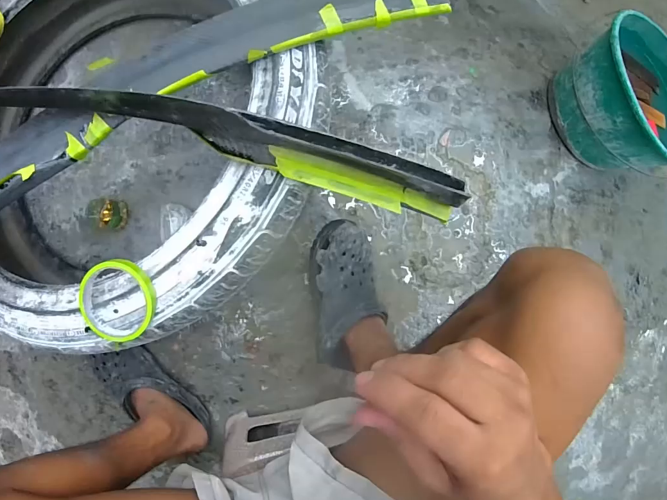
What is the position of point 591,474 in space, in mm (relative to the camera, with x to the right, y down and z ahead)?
(669, 501, 699)

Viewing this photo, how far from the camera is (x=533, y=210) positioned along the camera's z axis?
2.238 feet

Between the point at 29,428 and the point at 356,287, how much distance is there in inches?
29.98

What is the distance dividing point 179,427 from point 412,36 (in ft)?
2.619

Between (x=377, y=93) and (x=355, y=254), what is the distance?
0.297m

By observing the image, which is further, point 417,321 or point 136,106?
point 417,321

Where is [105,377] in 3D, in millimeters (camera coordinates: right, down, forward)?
(-400, 220, 585)

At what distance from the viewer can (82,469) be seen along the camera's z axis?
363 millimetres

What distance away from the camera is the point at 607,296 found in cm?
22.5

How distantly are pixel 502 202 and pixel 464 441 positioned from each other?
1.963ft

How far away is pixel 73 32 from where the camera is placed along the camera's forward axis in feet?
1.848

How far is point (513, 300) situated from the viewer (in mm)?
259

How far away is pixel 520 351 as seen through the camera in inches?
8.88

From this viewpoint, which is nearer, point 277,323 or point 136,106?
point 136,106

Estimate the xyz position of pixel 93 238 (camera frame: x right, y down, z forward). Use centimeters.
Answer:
(-42.8, -3.2, 61.9)

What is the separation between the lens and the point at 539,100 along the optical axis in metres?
0.683

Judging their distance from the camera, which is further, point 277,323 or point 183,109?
point 277,323

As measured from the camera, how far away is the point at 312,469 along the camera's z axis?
1.183ft

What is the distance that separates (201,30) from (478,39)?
0.551 metres

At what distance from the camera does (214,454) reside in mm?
650

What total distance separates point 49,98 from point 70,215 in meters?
0.365
